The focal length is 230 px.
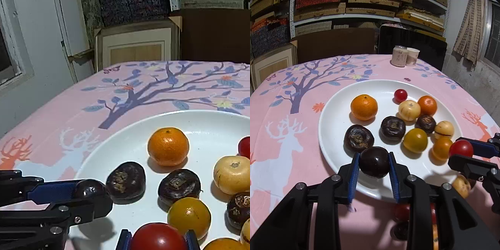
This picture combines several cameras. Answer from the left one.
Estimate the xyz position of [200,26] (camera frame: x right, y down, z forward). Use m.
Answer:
(0.414, -0.605, 1.226)

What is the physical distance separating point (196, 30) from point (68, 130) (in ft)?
3.73

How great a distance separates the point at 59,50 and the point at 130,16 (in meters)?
0.55

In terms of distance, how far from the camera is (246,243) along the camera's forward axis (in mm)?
131

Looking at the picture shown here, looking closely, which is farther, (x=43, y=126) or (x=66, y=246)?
(x=43, y=126)

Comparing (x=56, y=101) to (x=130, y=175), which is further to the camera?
(x=56, y=101)

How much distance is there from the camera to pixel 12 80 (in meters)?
1.34

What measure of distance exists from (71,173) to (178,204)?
7.11 inches

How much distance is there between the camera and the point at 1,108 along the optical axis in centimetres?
125.1

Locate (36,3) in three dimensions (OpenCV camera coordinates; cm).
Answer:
(-59.3, -82.4, 128.1)

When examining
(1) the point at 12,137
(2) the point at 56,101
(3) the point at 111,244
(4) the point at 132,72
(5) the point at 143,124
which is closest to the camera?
(3) the point at 111,244

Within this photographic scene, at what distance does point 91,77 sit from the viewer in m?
0.68

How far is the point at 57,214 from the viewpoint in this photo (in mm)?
132

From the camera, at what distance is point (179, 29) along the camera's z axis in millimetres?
1279

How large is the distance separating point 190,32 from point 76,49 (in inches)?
31.70

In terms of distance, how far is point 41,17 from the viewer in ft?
4.39

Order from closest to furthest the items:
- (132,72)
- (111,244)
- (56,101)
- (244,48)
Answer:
(111,244), (56,101), (132,72), (244,48)

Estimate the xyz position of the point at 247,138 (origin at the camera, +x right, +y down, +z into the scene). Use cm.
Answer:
(13.9, 1.0, 23.6)

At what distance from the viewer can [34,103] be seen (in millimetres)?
1433

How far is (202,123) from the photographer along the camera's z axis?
0.30 metres

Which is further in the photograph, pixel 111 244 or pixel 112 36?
pixel 112 36

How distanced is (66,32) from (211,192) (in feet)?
5.17

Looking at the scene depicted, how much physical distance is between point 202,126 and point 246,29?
1100 mm
